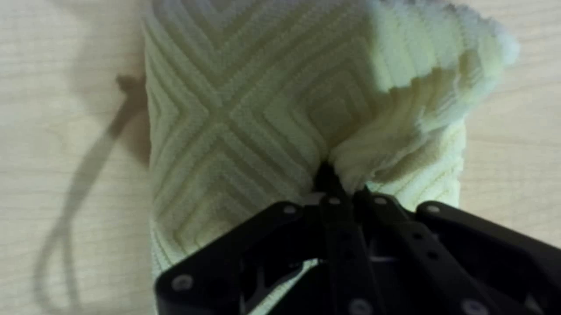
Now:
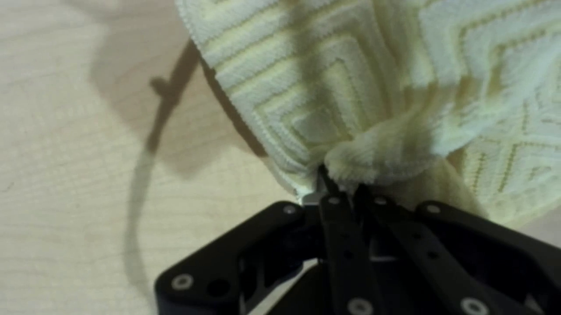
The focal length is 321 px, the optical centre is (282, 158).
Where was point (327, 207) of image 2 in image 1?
on the gripper
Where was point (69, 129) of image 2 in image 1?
out of view
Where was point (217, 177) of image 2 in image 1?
out of view
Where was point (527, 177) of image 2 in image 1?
out of view
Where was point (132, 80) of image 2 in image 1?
out of view
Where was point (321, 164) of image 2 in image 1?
moved
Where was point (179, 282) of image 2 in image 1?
on the gripper
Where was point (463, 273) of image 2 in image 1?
on the gripper
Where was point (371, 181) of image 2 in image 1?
moved
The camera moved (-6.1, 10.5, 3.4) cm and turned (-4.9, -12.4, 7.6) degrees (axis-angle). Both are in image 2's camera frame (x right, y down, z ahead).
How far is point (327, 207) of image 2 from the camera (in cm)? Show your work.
Same point in image 1: it moves with the camera, so can't triangulate
Estimated depth: about 12.5 cm
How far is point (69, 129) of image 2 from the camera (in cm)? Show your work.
Same point in image 1: out of view, so can't triangulate
Estimated depth: about 19.7 cm
